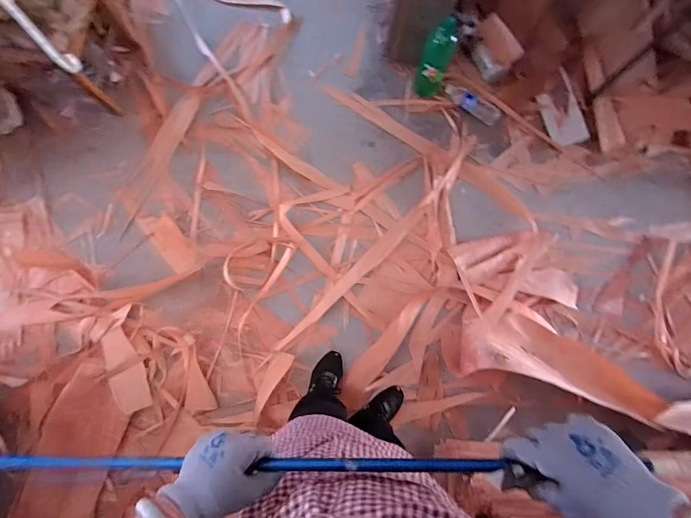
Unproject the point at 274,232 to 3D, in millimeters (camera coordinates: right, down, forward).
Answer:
(-257, -97, 1196)

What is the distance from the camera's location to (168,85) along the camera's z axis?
1.25 m

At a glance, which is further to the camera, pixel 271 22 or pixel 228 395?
pixel 271 22

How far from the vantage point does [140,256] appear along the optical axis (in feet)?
3.92

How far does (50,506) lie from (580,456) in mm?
1583

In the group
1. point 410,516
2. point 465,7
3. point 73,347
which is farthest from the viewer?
point 465,7

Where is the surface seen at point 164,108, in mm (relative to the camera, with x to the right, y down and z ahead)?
(-680, -566, 1248)

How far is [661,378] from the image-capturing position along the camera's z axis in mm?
1185

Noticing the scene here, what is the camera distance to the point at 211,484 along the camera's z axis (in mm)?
346

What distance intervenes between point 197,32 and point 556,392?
1886 millimetres

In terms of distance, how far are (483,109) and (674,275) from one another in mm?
932

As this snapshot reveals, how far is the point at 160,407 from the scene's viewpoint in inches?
43.89

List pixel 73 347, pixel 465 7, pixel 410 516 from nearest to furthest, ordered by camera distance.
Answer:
pixel 410 516 → pixel 73 347 → pixel 465 7

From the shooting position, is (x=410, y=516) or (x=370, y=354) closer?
(x=410, y=516)

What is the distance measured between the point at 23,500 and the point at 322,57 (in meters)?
1.85

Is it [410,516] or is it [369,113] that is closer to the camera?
[410,516]

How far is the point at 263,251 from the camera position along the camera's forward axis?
1.18m

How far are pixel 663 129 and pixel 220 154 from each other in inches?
65.62

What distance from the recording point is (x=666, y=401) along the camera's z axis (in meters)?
1.17

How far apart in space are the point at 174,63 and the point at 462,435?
1.74m

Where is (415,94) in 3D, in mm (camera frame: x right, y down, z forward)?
(277, -654, 1320)

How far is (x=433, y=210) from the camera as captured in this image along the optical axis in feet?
4.05

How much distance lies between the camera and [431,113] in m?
1.31
